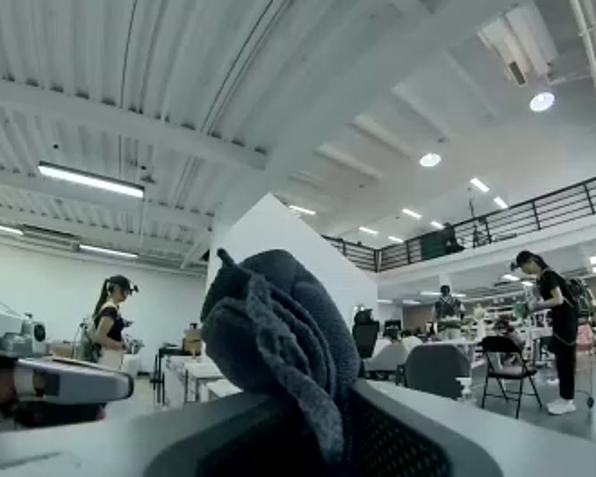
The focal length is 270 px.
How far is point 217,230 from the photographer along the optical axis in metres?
4.049

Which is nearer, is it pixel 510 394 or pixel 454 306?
pixel 510 394

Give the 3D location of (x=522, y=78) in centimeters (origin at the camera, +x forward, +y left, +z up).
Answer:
(323.1, -360.0, 270.8)

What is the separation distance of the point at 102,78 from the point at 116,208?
2.343m

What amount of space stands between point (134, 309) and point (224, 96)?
16.896 feet

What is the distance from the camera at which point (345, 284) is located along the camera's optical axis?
5.682 meters

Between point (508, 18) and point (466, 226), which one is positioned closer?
point (508, 18)

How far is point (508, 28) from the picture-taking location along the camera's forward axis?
2.875 metres

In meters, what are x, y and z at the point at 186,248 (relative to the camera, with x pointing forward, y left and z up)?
(5.471, 2.281, -0.193)

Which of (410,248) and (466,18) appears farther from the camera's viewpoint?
(410,248)

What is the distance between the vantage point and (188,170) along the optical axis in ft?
10.265

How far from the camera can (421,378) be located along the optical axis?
157.4cm

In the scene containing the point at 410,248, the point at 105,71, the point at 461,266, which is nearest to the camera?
the point at 105,71

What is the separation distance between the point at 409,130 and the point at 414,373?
6519 mm

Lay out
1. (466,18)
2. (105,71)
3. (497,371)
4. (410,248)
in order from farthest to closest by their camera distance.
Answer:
(410,248)
(497,371)
(105,71)
(466,18)

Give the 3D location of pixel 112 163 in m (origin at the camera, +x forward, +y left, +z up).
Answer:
(2.951, 2.223, 0.894)

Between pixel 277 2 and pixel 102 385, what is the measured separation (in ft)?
6.152

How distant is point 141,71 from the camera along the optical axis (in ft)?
5.855

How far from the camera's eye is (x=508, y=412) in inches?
73.89

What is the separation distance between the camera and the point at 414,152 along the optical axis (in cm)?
725.9

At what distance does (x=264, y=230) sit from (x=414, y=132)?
188.70 inches

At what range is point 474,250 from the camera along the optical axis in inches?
226.23

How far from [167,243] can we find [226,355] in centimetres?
581.8
